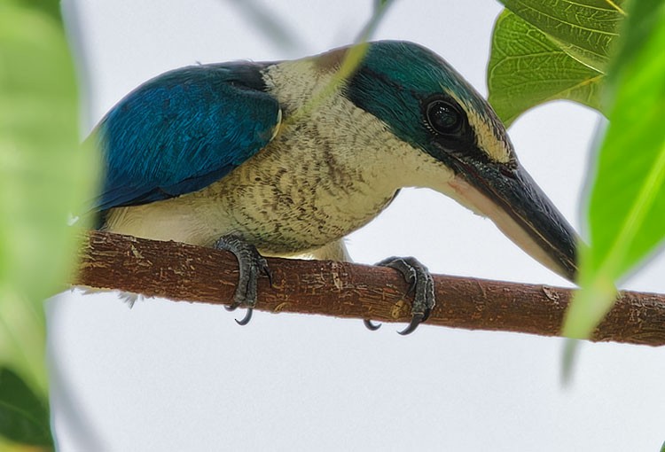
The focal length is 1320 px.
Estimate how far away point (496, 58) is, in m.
0.294
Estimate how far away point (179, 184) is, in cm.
36.2
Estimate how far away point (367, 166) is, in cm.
36.0
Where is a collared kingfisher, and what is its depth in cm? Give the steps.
Pixel: (312, 161)
Opposite edges: (92, 140), (528, 175)
Apparent span = √((528 - 92)² + (175 - 140)²) = 437 px
Real span ≈ 12.0 cm
Depth = focal length × real span / apparent span = 1320 × 12.0 / 437 = 36.2 cm
